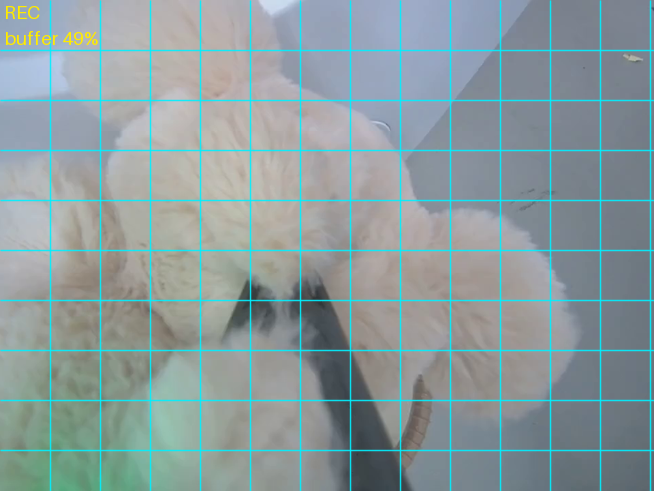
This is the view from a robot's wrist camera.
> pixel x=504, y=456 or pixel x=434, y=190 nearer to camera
Pixel x=504, y=456.
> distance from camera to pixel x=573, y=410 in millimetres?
~401 millimeters.
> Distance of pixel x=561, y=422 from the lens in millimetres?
~394 millimeters.
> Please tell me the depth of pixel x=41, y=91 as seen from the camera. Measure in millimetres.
~158 millimeters.
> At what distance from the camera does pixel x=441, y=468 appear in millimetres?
~357 millimeters.
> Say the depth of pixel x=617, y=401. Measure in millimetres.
~414 millimeters.
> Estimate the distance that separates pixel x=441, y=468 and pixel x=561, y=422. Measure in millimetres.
~155 millimeters.
